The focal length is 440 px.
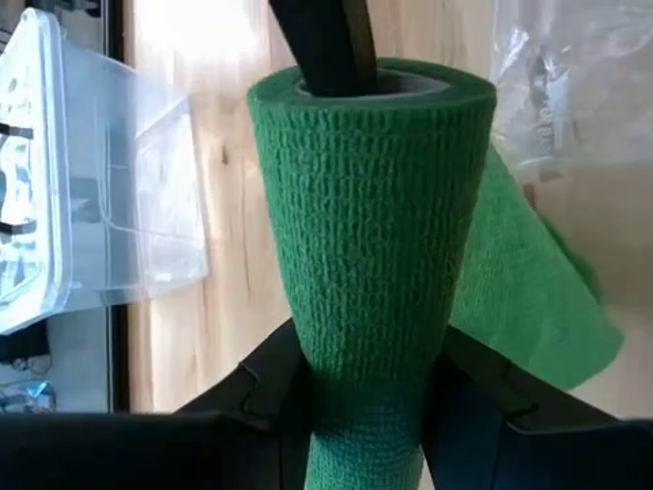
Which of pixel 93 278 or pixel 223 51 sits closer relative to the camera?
pixel 93 278

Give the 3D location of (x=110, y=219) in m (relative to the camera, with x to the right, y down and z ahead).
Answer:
(-0.184, -0.022, 0.370)

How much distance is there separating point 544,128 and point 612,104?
3.3 cm

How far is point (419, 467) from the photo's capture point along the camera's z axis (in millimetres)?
93

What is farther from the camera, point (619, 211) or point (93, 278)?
point (93, 278)

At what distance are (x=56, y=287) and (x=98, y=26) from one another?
0.47 meters

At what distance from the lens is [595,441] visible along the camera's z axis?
0.04 metres

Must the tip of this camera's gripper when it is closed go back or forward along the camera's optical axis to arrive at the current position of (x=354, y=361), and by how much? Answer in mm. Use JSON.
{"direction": "back", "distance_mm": 37}

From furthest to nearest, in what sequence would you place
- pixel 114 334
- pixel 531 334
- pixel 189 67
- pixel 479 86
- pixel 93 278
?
1. pixel 114 334
2. pixel 189 67
3. pixel 93 278
4. pixel 531 334
5. pixel 479 86

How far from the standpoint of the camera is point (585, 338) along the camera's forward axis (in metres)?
0.22

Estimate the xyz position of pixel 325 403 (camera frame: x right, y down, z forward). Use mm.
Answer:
(0, 28, 79)

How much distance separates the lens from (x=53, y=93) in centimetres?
34.5

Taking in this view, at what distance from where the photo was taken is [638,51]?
22.6 centimetres

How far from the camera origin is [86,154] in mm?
362

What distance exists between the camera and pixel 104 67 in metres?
0.40

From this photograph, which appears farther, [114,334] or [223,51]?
[114,334]

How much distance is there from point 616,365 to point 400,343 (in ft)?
0.68

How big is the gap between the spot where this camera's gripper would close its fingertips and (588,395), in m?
0.19

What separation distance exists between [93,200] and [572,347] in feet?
1.16

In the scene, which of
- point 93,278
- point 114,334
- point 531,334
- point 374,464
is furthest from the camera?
point 114,334

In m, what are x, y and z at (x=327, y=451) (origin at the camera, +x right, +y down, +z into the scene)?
(0.000, 0.040, 0.086)

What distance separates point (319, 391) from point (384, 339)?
0.057 ft

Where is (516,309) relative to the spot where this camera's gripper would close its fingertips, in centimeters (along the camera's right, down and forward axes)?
(8.6, 1.2, 10.8)

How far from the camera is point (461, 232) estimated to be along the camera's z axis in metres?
0.07

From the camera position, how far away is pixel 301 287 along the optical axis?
68 millimetres

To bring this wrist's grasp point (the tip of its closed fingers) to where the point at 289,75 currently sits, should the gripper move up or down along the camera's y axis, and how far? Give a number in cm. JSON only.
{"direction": "up", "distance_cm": 4.5}

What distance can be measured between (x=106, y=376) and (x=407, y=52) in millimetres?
497
